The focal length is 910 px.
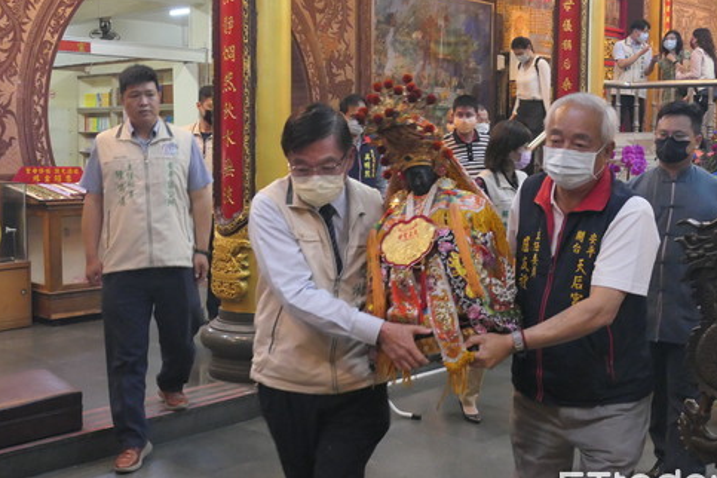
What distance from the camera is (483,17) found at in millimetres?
11119

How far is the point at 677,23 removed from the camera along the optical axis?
14454mm

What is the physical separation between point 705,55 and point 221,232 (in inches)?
261

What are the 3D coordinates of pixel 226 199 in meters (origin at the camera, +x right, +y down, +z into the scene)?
(-0.76, -0.23, 5.22)

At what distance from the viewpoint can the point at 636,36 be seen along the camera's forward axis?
399 inches

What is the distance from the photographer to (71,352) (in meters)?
5.89

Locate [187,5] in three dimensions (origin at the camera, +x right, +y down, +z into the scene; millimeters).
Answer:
(-2164, -2965, 11525)

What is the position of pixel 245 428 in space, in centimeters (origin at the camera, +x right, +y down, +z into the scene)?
(-56, 95, 460)

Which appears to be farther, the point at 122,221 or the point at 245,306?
the point at 245,306

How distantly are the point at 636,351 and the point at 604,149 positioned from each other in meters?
0.51

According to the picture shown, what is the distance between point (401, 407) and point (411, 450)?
0.68 metres

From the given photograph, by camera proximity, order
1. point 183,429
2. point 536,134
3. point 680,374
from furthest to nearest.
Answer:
point 536,134 > point 183,429 > point 680,374

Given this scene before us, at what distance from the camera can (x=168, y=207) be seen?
13.0 feet

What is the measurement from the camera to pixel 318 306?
2.14 meters

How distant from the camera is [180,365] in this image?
4.29 m

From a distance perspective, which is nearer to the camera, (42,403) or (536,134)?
(42,403)

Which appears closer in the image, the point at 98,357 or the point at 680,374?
the point at 680,374

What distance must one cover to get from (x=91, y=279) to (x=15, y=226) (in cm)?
320

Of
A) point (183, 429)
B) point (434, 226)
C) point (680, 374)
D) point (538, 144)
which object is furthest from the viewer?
point (538, 144)

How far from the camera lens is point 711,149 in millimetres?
6672

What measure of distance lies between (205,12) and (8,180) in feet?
16.3

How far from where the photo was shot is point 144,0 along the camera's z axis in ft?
37.9

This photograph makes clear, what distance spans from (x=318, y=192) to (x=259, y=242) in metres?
0.20
